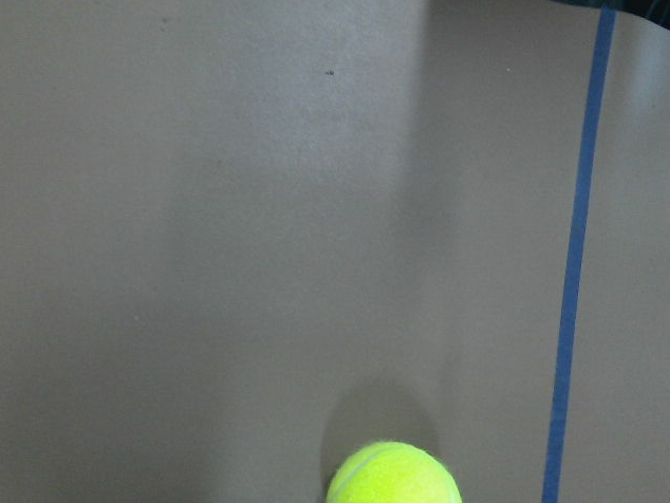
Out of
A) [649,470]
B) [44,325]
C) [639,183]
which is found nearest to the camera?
[44,325]

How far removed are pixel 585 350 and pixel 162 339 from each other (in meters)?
0.252

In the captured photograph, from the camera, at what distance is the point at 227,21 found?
29.6 centimetres

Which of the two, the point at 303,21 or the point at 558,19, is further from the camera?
the point at 558,19

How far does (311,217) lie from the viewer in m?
0.288

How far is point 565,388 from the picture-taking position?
11.64 inches

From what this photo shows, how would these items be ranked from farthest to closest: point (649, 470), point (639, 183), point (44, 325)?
point (639, 183) → point (649, 470) → point (44, 325)

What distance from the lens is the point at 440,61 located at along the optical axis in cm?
31.2

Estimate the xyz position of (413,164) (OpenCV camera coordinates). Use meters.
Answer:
(0.049, -0.054, 0.301)

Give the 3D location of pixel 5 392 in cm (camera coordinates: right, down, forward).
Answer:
(-17.1, 7.4, 25.4)

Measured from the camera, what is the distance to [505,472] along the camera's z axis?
0.930 ft

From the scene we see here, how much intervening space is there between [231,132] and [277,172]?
0.117 ft

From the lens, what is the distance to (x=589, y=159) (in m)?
0.317

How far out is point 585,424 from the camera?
0.966ft

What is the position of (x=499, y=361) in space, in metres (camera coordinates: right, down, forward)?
(0.098, 0.066, 0.292)

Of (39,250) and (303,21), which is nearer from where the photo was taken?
(39,250)

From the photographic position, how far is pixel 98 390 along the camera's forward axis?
26.1 cm

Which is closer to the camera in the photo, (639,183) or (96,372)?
(96,372)

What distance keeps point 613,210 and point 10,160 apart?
0.364 m

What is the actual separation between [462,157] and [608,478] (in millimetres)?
213

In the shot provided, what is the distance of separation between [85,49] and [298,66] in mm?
123

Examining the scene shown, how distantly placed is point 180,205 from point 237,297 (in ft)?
0.203

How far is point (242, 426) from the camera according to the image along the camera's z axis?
0.880 ft
